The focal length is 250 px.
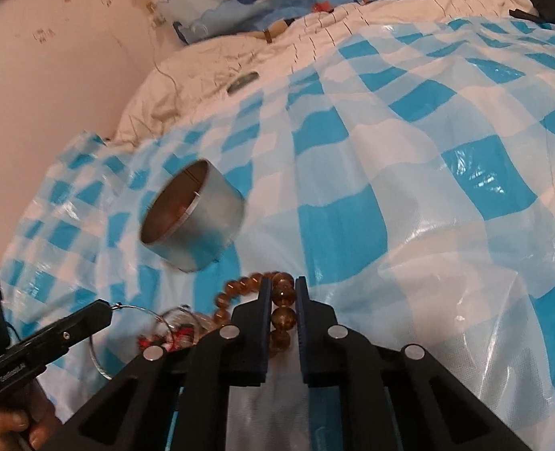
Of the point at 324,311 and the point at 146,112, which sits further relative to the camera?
the point at 146,112

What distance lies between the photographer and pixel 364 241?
13.2 cm

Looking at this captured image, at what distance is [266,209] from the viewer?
0.617 ft

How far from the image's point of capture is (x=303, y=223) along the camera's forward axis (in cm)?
15.8

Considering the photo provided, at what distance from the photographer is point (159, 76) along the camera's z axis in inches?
28.80

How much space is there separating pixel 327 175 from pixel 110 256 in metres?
0.32

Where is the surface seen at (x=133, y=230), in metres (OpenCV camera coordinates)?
(-0.186, 0.006, 0.281)

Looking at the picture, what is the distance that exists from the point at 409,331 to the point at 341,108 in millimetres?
198

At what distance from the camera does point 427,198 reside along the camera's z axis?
0.390 feet

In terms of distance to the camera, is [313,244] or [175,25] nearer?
[313,244]

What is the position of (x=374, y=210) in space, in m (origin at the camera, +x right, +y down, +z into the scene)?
(0.057, -0.009, 0.137)

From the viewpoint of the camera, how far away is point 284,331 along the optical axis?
0.355 ft

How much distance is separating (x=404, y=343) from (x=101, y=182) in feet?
1.85

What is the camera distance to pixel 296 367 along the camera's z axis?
10.2 centimetres

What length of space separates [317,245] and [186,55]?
106.4 cm

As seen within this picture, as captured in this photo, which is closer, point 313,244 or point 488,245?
point 488,245

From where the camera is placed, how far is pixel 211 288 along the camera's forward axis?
19.0 centimetres
